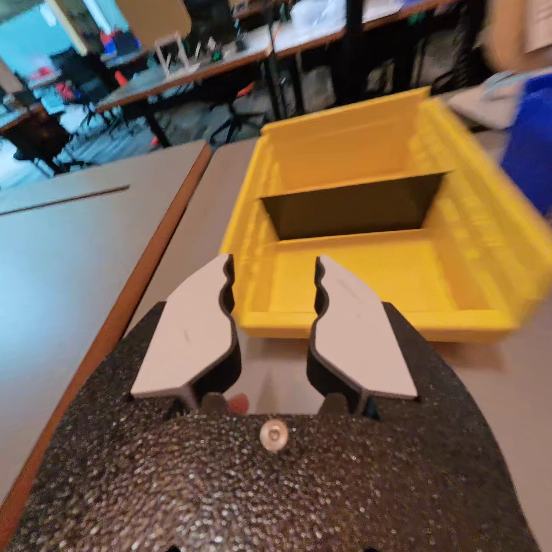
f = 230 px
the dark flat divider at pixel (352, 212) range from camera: 27.7 cm
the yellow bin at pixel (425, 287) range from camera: 23.8 cm
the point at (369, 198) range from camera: 26.0 cm
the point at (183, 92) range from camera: 153.9 cm
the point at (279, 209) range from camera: 28.6 cm
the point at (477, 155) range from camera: 19.4 cm
